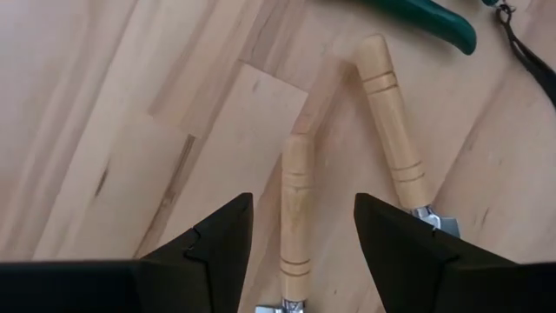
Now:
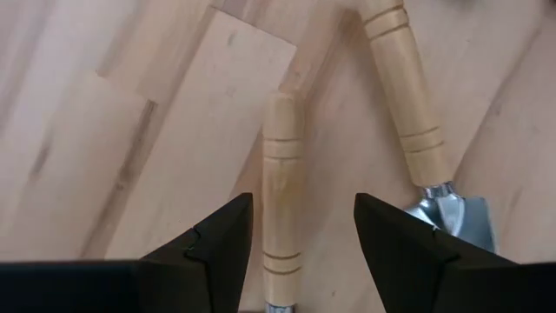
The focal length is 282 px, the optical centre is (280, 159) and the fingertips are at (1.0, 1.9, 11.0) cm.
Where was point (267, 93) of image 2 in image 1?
[284, 131]
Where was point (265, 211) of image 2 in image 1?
[282, 226]
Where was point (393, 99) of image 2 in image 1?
[385, 141]
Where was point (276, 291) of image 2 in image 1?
[290, 289]
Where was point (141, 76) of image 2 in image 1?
[182, 115]
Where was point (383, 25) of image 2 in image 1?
[377, 85]
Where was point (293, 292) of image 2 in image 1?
[304, 290]
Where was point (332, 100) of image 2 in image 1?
[336, 137]
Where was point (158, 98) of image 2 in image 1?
[196, 133]
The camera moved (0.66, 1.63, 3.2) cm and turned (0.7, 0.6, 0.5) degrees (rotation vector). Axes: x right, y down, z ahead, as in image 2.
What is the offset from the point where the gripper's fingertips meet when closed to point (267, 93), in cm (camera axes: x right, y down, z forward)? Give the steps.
Match in image 1: (284, 131)
Lens distortion: small
Corrected for the turn = (284, 131) rotated by (-0.7, -0.6, -0.5) degrees = (281, 134)
Disparity in y = 134 - 93 = 41 px
Pixels from centre = 134 - 159 = -25 px
Depth = (focal length * move down - pixels from centre * move ahead) / disparity = (282 * 1.63 - (-25) * 3.2) / 41 = (459.66 - (-80)) / 41 = 539.66 / 41 = 13.2 cm
Right of the camera = (x - centre x) * depth / focal length = (267 - 280) * 13.2 / 282 = -0.6 cm
Down from the camera = (y - centre y) * depth / focal length = (93 - 159) * 13.2 / 282 = -3.1 cm
From the fingertips = (right, down, depth) - fingertips = (-0.6, -3.1, 13.2) - (1.0, 1.9, 11.0) = (-1.6, -5.0, 2.2) cm
Between the fingers? no
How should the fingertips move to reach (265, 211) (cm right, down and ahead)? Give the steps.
Match in image 1: (282, 226)
Lens distortion: small
Corrected for the turn = (282, 226) rotated by (-0.7, -0.6, -0.5) degrees = (280, 230)
Disparity in y = 230 - 211 = 19 px
Pixels from centre = 230 - 159 = 71 px
Depth = (focal length * move down - pixels from centre * move ahead) / disparity = (282 * 1.63 - 71 * 3.2) / 19 = (459.66 - 227.2) / 19 = 232.46 / 19 = 12.2 cm
Right of the camera = (x - centre x) * depth / focal length = (265 - 280) * 12.2 / 282 = -0.6 cm
Down from the camera = (y - centre y) * depth / focal length = (211 - 159) * 12.2 / 282 = 2.2 cm
From the fingertips = (right, down, depth) - fingertips = (-0.6, 2.2, 12.2) - (1.0, 1.9, 11.0) = (-1.6, 0.3, 1.2) cm
Between the fingers? maybe
